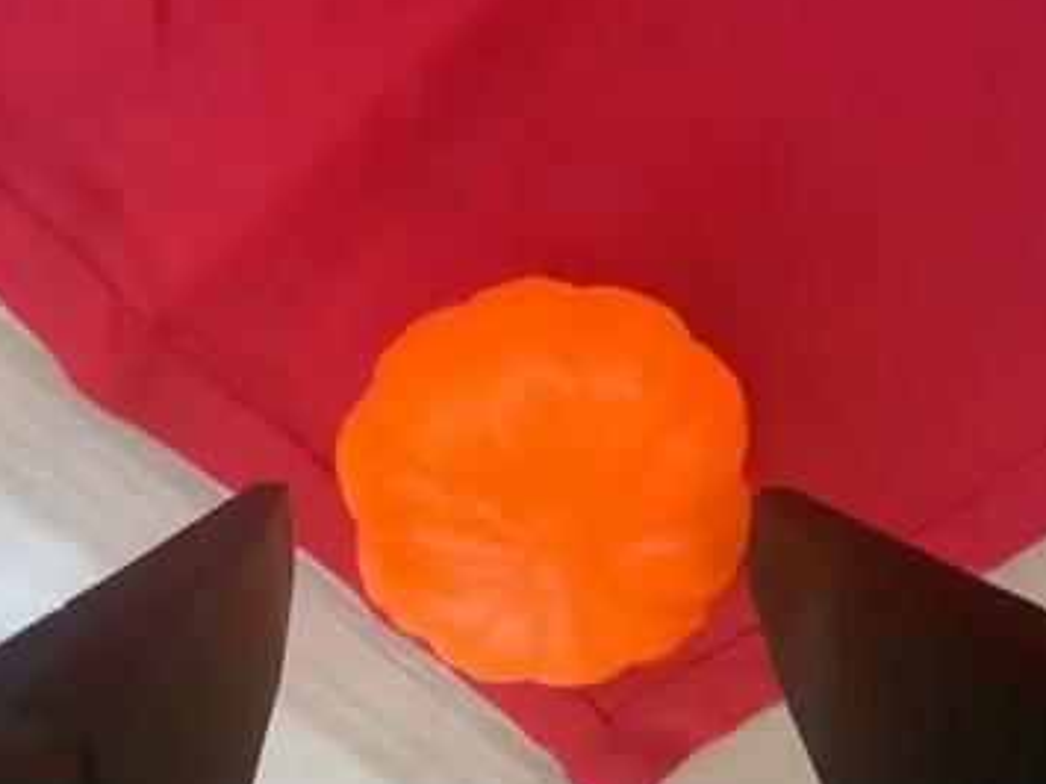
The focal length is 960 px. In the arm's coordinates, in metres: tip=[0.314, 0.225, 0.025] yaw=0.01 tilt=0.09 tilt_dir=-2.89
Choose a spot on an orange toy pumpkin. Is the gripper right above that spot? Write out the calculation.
Orange toy pumpkin: at (543, 440)
Spot straight below the gripper: (544, 522)
Offset right in the image: about -0.001 m
Offset up in the image: about 0.009 m
Image right, in the arm's axes = (cos(yaw), sin(yaw)) = (cos(0.01), sin(0.01)) = (1.000, 0.010)
Image up, in the arm's axes = (-sin(yaw), cos(yaw)) = (-0.010, 1.000)
Move = offset right * image right + offset up * image up = -0.001 * (1.000, 0.010) + 0.009 * (-0.010, 1.000) = (-0.001, 0.009) m
New position = tip + move = (0.314, 0.225) + (-0.001, 0.009) = (0.313, 0.234) m
Distance to move = sqrt((-0.001)^2 + 0.009^2) = 0.009 m
Lined up (within 0.02 m)? 0.009 < 0.02, so yes
